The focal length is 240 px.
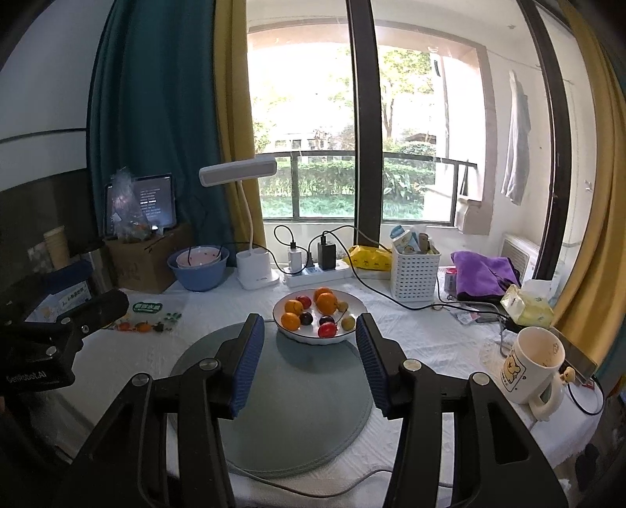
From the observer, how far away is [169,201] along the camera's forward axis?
2.075 ft

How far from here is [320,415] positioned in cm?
26.1

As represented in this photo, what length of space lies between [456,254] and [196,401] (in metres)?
0.621

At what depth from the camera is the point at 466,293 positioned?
1.473ft

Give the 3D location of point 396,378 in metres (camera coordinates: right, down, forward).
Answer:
(0.032, 0.045, 0.075)

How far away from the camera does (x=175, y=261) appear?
0.551 metres

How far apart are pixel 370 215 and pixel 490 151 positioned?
1.874m

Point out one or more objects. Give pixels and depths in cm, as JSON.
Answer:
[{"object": "white fruit bowl", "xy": [320, 335], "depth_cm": 38.8}]

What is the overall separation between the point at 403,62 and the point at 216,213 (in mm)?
2236

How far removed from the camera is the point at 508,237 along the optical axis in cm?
170.9

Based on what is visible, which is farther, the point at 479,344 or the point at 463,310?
the point at 463,310

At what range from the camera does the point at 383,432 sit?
228 millimetres

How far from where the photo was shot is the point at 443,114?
5.627 feet

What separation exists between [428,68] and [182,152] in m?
2.295

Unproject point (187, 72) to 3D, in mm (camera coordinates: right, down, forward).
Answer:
(-338, -511, 459)

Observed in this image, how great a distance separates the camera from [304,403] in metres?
0.280

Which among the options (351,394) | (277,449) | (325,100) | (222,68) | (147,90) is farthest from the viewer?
(325,100)

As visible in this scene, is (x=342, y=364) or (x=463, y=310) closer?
(x=342, y=364)
